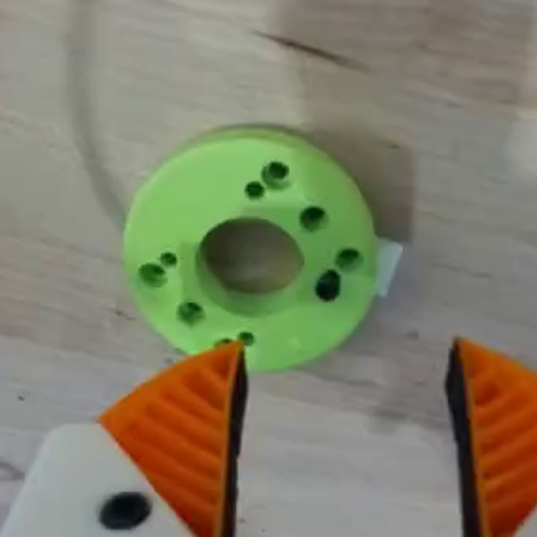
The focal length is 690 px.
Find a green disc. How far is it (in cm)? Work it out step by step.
Pixel: (248, 178)
Edges: (123, 249), (377, 249)
Apparent size = 377 − 123 = 254 px
Physical size ≈ 8.7 cm
Depth = focal length × physical size / apparent size = 690 × 8.7 / 254 = 23.6 cm
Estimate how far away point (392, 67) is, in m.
0.228
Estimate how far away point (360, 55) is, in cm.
22.6
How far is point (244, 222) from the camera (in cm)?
25.1
